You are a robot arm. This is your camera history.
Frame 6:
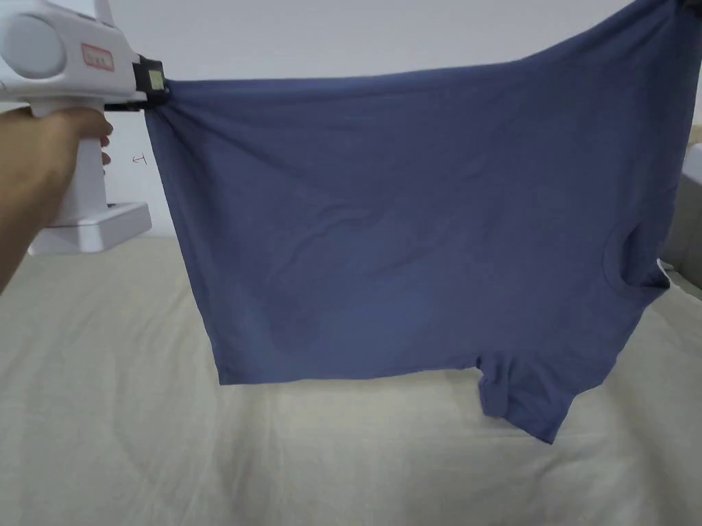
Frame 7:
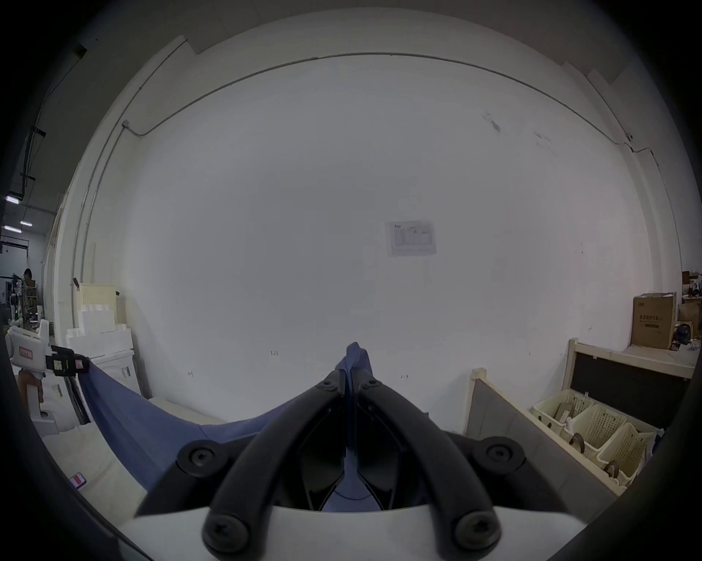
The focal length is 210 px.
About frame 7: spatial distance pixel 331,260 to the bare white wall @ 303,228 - 21.1 centimeters
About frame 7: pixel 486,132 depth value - 89.8 centimeters
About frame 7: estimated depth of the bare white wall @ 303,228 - 94.4 centimeters
